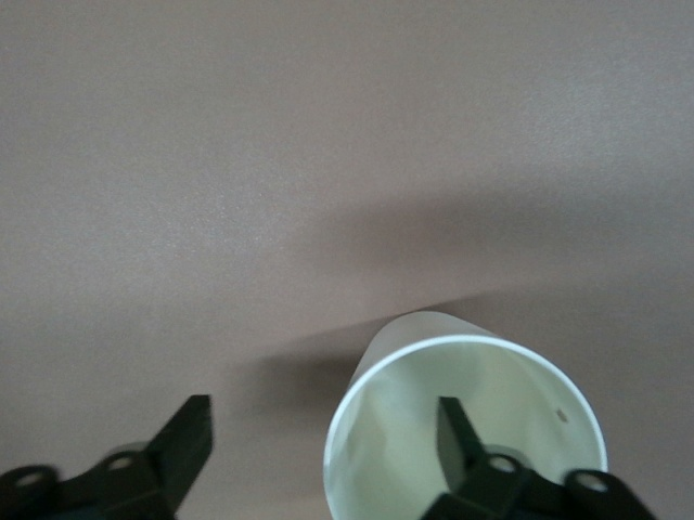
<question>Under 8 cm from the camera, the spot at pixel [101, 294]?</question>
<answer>nope</answer>
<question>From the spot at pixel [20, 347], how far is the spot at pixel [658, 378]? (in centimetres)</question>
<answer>approximately 30.2 cm</answer>
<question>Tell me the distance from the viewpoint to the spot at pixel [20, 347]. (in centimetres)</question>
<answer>approximately 20.0 cm</answer>
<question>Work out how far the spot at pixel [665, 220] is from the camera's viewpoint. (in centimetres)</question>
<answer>approximately 18.6 cm</answer>
